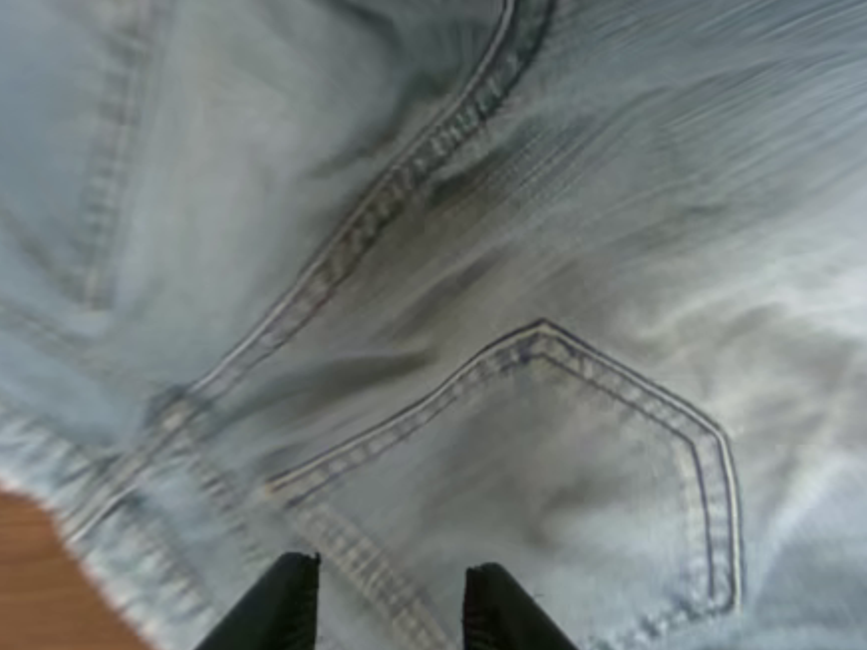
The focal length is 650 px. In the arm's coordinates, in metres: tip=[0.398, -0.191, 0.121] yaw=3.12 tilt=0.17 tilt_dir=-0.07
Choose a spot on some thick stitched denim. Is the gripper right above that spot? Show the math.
Thick stitched denim: at (407, 286)
Going straight down, the gripper lands at: (459, 302)
Error right in the image ≈ -0.017 m
Error up in the image ≈ 0.005 m
Image right, in the arm's axes = (cos(yaw), sin(yaw)) = (cos(3.12), sin(3.12)) = (-1.000, 0.022)
Image up, in the arm's axes = (-sin(yaw), cos(yaw)) = (-0.022, -1.000)
Move = error right × image right + error up × image up = -0.017 × (-1.000, 0.022) + 0.005 × (-0.022, -1.000) = (0.017, -0.005) m
Target = tip + move = (0.398, -0.191) + (0.017, -0.005) = (0.415, -0.196) m
Distance to move = √(0.017² + (-0.005)²) = 0.018 m
Lined up (within 0.02 m)? 0.018 < 0.02, so yes
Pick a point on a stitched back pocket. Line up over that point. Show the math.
Stitched back pocket: at (549, 469)
Going straight down, the gripper lands at: (459, 302)
Error right in the image ≈ 0.033 m
Error up in the image ≈ -0.059 m
Image right, in the arm's axes = (cos(yaw), sin(yaw)) = (cos(3.12), sin(3.12)) = (-1.000, 0.022)
Image up, in the arm's axes = (-sin(yaw), cos(yaw)) = (-0.022, -1.000)
Move = error right × image right + error up × image up = 0.033 × (-1.000, 0.022) + (-0.059) × (-0.022, -1.000) = (-0.032, 0.060) m
Target = tip + move = (0.398, -0.191) + (-0.032, 0.060) = (0.366, -0.131) m
Distance to move = √((-0.032)² + 0.060²) = 0.068 m
Lined up to begin with (within 0.02 m)? 0.068 ≥ 0.02, so no
